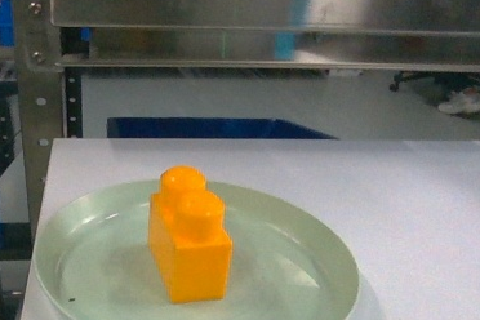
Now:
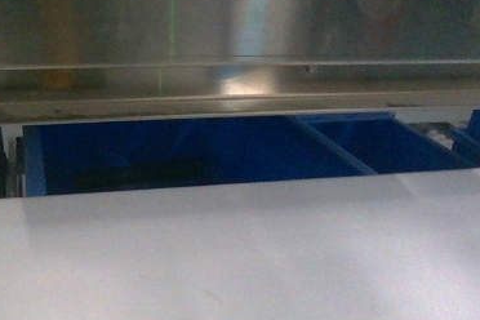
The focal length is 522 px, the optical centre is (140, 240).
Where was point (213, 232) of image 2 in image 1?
[248, 160]
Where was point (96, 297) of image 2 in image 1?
hidden
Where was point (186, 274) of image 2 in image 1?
[226, 176]
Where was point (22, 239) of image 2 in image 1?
[109, 157]
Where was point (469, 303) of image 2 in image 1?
[448, 202]
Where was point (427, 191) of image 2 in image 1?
[427, 149]
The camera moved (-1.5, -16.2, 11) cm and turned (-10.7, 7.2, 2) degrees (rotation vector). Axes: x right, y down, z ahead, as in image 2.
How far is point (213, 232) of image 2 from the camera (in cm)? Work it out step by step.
Same point in image 1: (248, 160)
Lens distortion: small
Without the rotation = (248, 160) rotated by (10.7, -7.2, -2) degrees = (180, 56)
Disparity in y = 56 - 232 = -176 px
Pixels from centre = 56 - 240 = -184 px
Depth = (focal length × move down - pixels from centre × move ahead) / disparity = (522 × (-16.2) - (-184) × 11) / (-176) = (-8456.4 - (-2024)) / (-176) = -6432.4 / (-176) = 36.5 cm
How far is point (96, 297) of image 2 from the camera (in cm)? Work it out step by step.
Same point in image 1: hidden, so can't triangulate
Depth ≈ 30.8 cm
